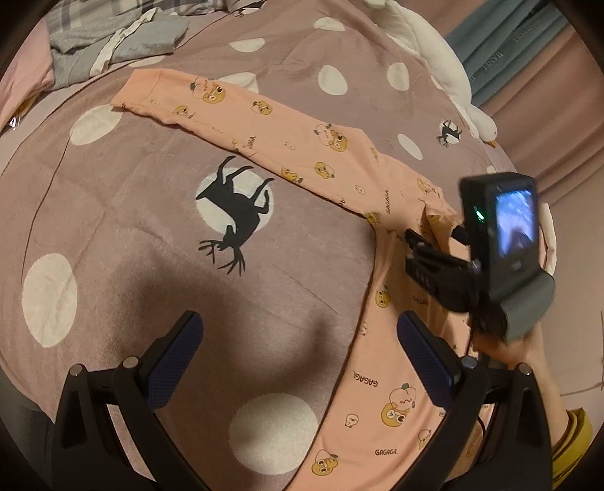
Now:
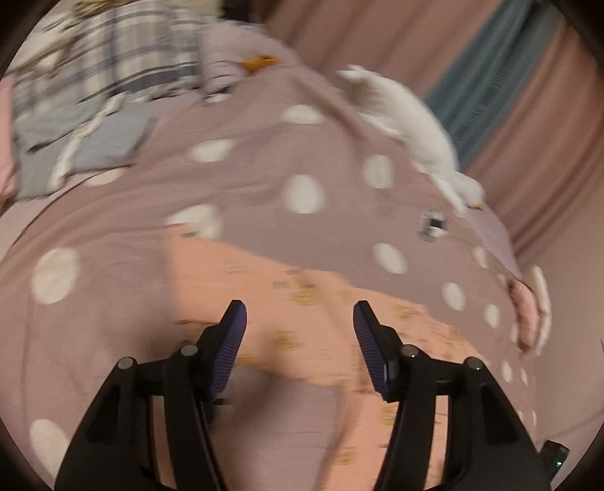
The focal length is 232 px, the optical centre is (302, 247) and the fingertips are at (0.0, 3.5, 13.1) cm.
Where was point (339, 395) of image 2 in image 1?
[373, 229]
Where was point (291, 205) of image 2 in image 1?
[322, 86]
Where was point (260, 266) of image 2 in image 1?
[298, 117]
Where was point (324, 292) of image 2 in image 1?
[355, 144]
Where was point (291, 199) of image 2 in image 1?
[322, 82]
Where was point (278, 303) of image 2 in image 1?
[314, 144]
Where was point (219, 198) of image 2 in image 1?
[258, 72]
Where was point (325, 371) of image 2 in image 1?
[360, 202]
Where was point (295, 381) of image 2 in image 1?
[331, 202]
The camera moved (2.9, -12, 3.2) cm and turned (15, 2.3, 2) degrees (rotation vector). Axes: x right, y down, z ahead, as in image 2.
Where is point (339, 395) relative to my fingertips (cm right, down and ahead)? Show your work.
Same point in image 1: (373, 229)
Lens distortion: too large to triangulate
Depth by eye: about 21.9 cm
Right of the camera: about 4.2 cm
Down from the camera: about 16.5 cm
Offset = (right, down, depth) - fingertips = (4.2, 16.5, 21.9) - (0.0, 3.5, 13.1) = (4.2, 13.0, 8.8) cm
Between the fingers? no
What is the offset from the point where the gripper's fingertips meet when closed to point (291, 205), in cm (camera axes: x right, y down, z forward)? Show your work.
Same point in image 1: (322, 86)
Lens distortion: too large to triangulate
Depth by eye: about 35.6 cm
Right of the camera: about -1.7 cm
Down from the camera: about -6.6 cm
Offset = (right, down, depth) - fingertips = (-1.7, -6.6, 35.6) - (0.0, 3.5, 13.1) = (-1.7, -10.1, 22.5) cm
Between the fingers? no
